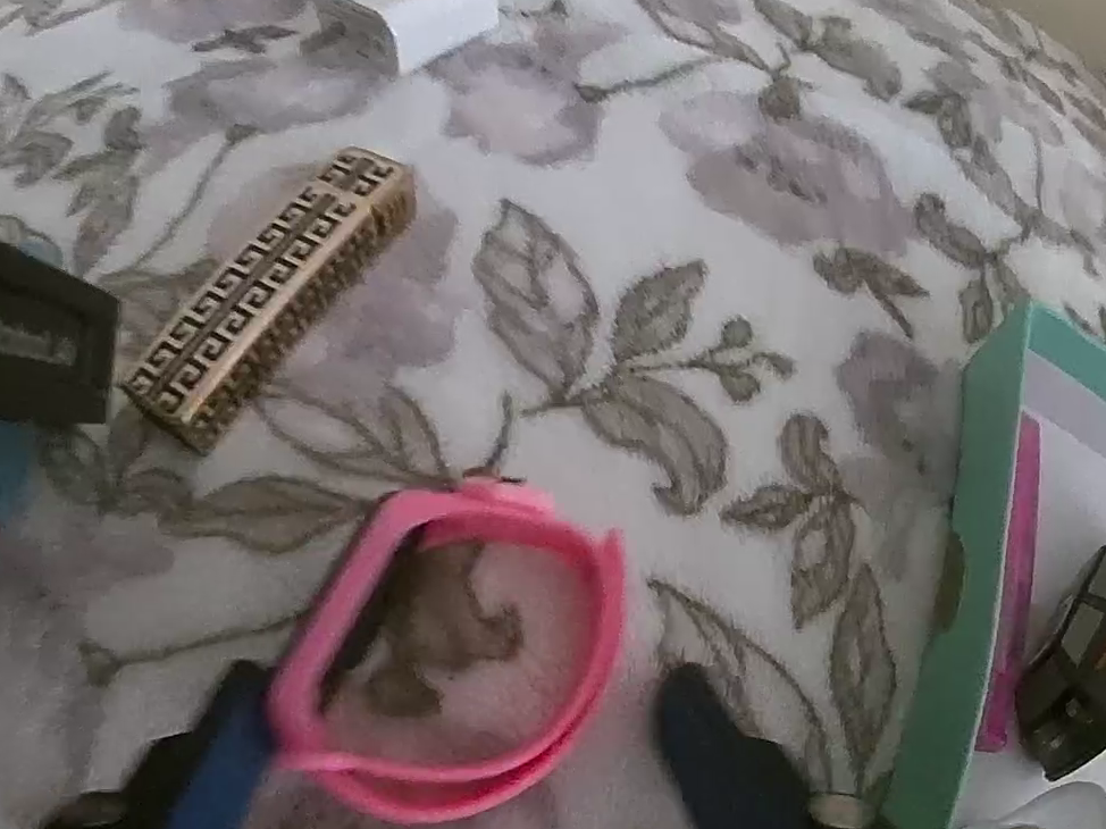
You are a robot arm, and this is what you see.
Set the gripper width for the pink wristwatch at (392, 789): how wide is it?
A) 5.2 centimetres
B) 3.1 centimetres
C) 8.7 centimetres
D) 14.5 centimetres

A

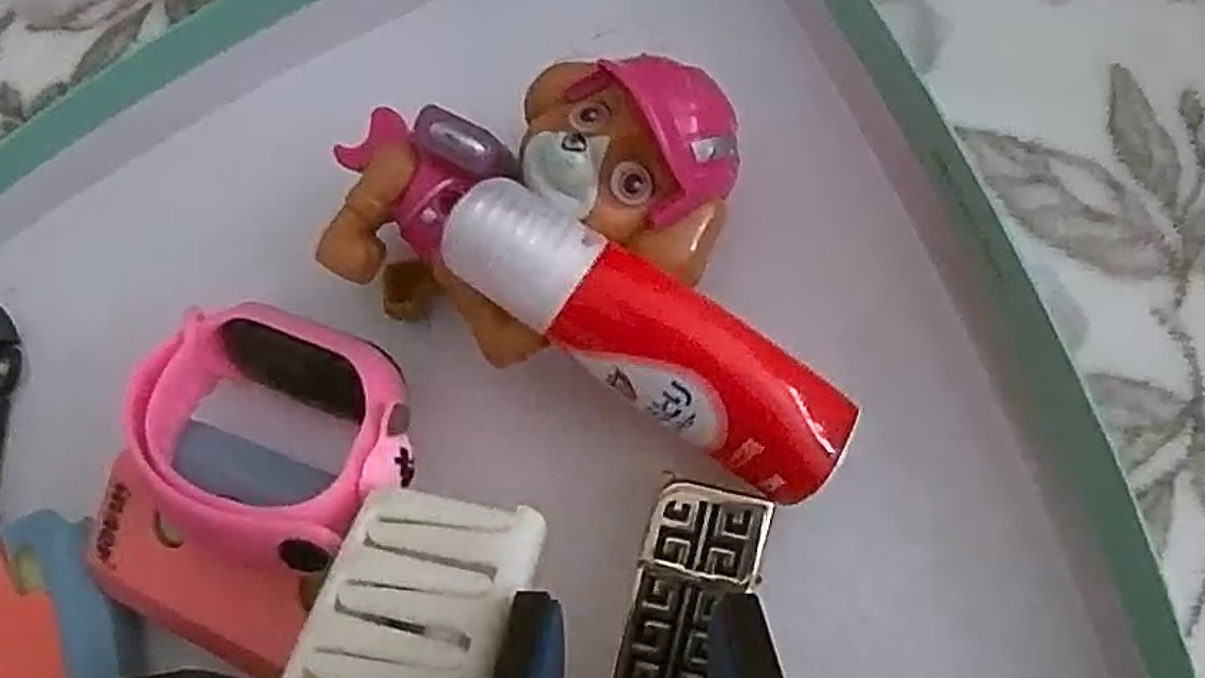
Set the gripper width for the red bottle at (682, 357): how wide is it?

2.0 centimetres

